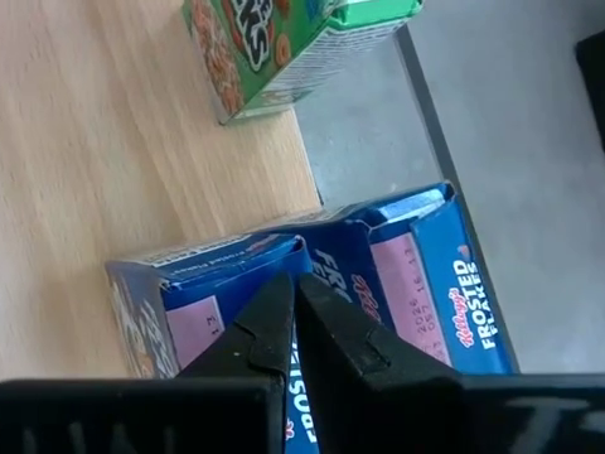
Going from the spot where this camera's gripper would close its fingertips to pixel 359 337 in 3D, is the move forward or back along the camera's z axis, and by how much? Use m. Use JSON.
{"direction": "back", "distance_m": 0.037}

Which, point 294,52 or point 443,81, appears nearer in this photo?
point 294,52

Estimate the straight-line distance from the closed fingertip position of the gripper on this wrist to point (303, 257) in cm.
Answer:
1.8

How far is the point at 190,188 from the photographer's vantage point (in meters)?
0.220

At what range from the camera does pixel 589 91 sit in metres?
1.991

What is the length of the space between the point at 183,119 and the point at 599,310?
229.6 cm

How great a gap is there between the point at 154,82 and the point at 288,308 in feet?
0.585

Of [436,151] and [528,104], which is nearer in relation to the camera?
[436,151]

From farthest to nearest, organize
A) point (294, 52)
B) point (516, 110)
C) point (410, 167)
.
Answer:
point (516, 110) → point (410, 167) → point (294, 52)

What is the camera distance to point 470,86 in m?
1.718

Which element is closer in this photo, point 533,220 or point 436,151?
point 436,151

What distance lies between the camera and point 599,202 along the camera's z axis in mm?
2036

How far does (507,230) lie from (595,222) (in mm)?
575

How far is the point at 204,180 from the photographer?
0.224m

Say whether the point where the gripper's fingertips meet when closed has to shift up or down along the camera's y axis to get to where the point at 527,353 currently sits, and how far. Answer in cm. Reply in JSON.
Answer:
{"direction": "down", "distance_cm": 49.8}

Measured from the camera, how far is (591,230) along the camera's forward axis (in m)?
2.000

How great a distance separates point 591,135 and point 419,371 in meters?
2.419

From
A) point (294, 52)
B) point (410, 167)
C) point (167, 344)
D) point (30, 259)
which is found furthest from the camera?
point (410, 167)

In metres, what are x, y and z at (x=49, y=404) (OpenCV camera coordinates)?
(-0.022, 0.015, 0.033)

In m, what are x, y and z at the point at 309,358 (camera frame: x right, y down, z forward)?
(0.001, 0.028, 0.090)

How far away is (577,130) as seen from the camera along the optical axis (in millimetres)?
1998

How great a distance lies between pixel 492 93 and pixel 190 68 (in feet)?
5.957

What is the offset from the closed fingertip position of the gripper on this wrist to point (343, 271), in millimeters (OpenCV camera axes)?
(14, -3, 31)

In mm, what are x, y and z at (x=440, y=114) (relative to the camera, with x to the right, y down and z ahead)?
(525, -434, 1638)

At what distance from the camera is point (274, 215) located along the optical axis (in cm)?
24.2

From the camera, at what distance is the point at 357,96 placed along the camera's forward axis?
1.473 m
